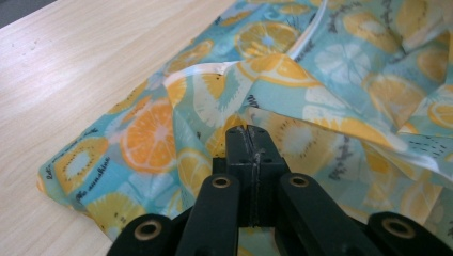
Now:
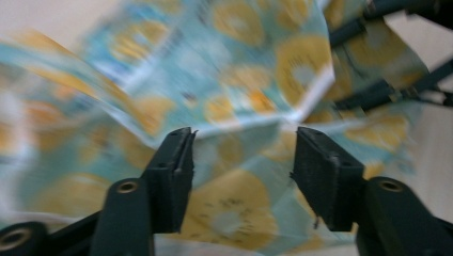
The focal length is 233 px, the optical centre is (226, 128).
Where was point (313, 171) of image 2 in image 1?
on the gripper
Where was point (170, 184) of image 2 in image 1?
on the gripper
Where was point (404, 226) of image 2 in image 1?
on the gripper
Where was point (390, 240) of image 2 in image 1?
on the gripper
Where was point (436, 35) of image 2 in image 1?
out of view
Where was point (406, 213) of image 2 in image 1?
on the gripper
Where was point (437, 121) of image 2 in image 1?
out of view
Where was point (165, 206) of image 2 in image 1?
on the gripper
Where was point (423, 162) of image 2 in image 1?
out of view
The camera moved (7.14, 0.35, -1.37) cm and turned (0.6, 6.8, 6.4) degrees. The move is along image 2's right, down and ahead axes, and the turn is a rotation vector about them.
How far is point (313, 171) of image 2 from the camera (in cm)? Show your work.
Match in image 1: it moves with the camera, so can't triangulate
Estimated depth ≈ 8.6 cm
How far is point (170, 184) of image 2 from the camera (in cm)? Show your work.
Match in image 1: it moves with the camera, so can't triangulate
Estimated depth ≈ 7.0 cm
